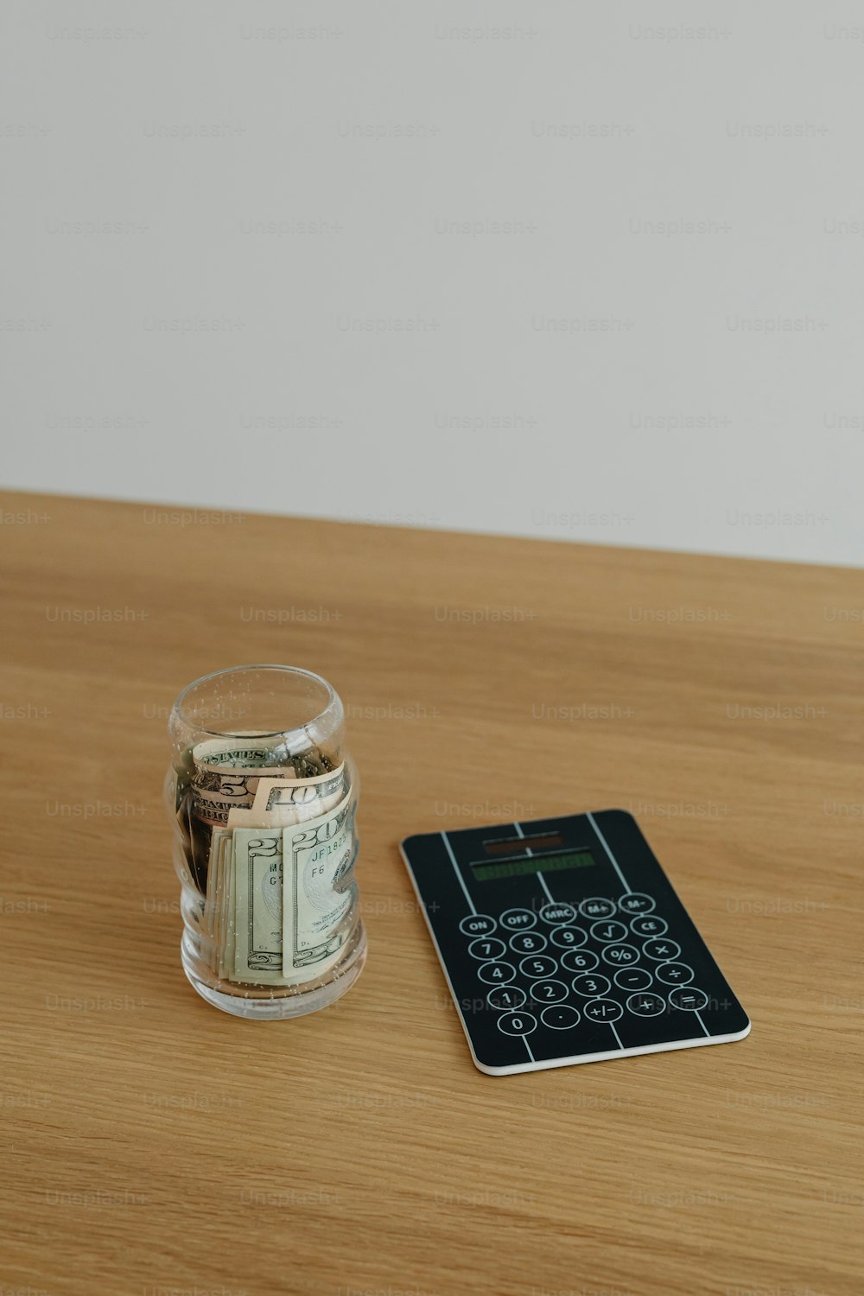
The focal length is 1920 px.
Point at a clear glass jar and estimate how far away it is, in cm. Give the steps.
Location: (266, 840)
Edge pixels: (253, 666), (279, 1016)
Size in pixels = sqrt((279 - 253)^2 + (1016 - 666)^2) = 351 px
True size: about 12.6 cm
Depth = focal length * true size / size in pixels = 1920 * 12.6 / 351 = 68.9 cm
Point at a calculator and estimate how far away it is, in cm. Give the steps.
Location: (568, 943)
Edge pixels: (402, 852), (741, 1038)
Size in pixels = sqrt((741 - 402)^2 + (1038 - 852)^2) = 387 px
True size: about 14.8 cm
Depth = focal length * true size / size in pixels = 1920 * 14.8 / 387 = 73.4 cm
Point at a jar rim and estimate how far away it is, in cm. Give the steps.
Location: (241, 671)
Edge pixels: (171, 708), (334, 689)
Size in pixels = sqrt((334 - 171)^2 + (708 - 689)^2) = 164 px
True size: about 6.0 cm
Depth = focal length * true size / size in pixels = 1920 * 6.0 / 164 = 70.2 cm
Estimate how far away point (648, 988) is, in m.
0.711
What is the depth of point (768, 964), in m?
0.727
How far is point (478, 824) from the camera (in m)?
0.805
